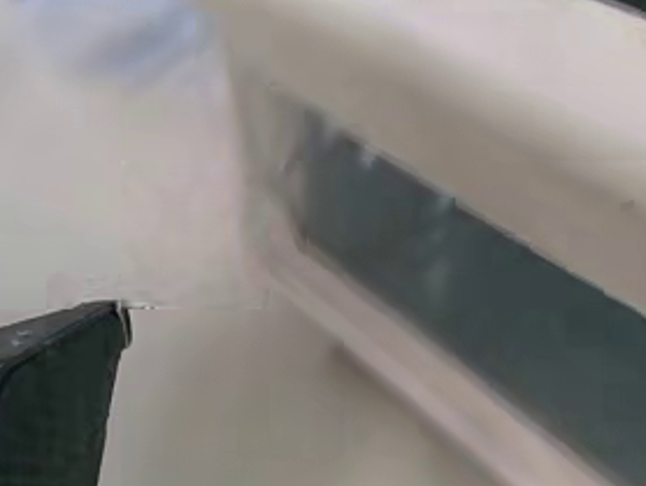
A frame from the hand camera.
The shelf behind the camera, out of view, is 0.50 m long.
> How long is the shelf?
The shelf is 0.50 m long.
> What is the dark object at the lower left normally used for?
It is a gripper finger, used for grasping and holding things.
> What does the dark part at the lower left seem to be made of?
Plastic
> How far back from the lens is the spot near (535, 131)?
0.102 metres
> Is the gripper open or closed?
Open
